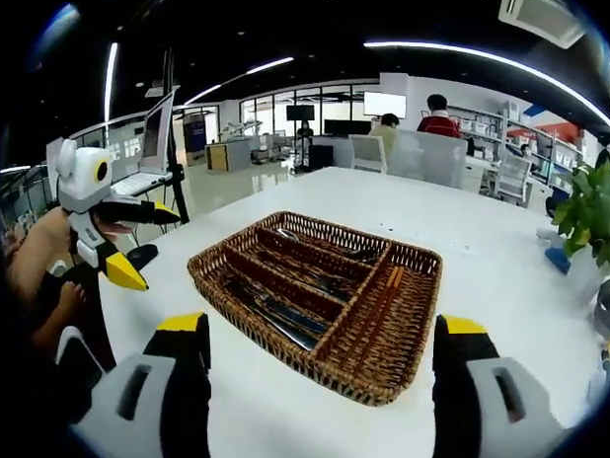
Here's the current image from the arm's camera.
Operator: Out of the spot at (x=435, y=215) and the spot at (x=329, y=332), which one is the farther away?
Robot: spot at (x=435, y=215)
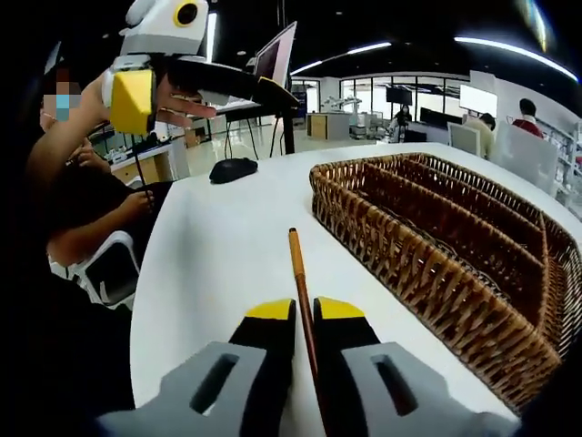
Operator: Out of the spot at (x=250, y=306) and the spot at (x=165, y=227), which one is the farther away?
Robot: spot at (x=165, y=227)
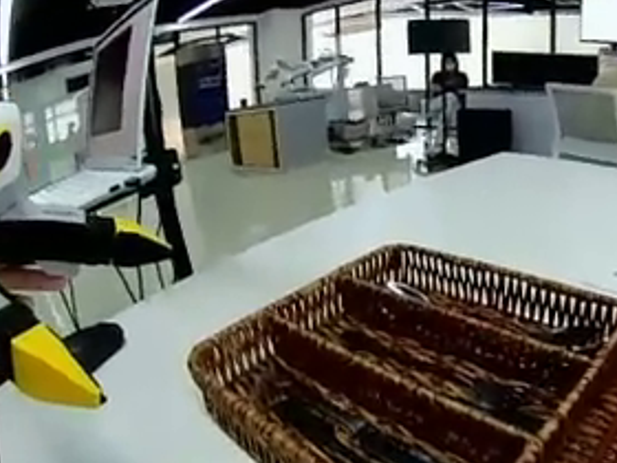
Operator: Out of the spot at (x=168, y=82) and the spot at (x=274, y=446), which one is the farther away?
Robot: spot at (x=168, y=82)
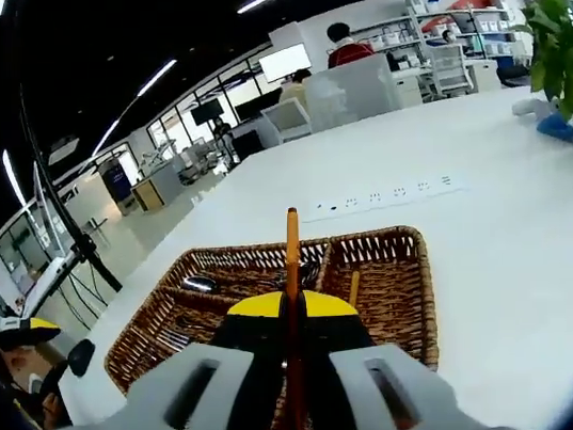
Operator: Out of the spot at (x=474, y=154) and the spot at (x=377, y=244), which one is the farther away?
Robot: spot at (x=474, y=154)
